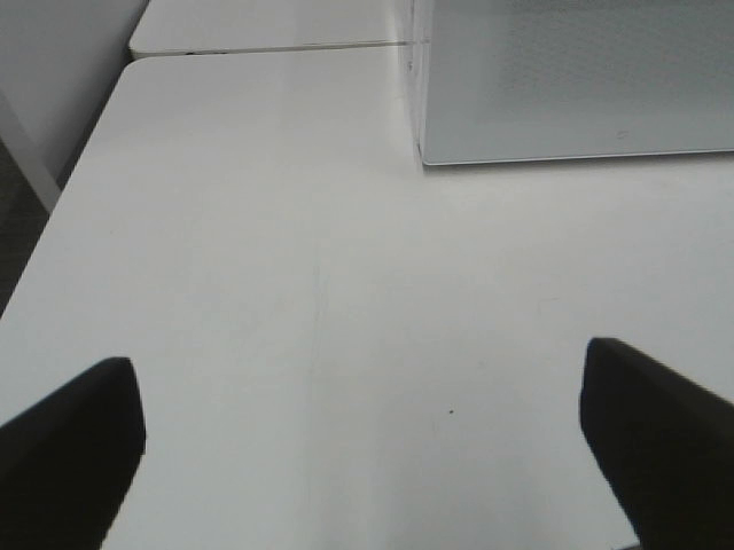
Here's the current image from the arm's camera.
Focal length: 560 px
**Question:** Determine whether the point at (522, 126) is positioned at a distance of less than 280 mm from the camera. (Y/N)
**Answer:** N

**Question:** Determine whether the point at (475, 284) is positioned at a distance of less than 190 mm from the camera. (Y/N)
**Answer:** N

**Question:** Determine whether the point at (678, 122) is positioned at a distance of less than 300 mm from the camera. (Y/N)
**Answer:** N

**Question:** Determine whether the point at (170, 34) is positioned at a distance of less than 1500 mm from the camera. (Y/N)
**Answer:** Y

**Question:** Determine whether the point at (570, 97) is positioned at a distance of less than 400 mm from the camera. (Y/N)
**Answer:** N

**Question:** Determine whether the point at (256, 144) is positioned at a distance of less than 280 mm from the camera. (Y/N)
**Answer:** N

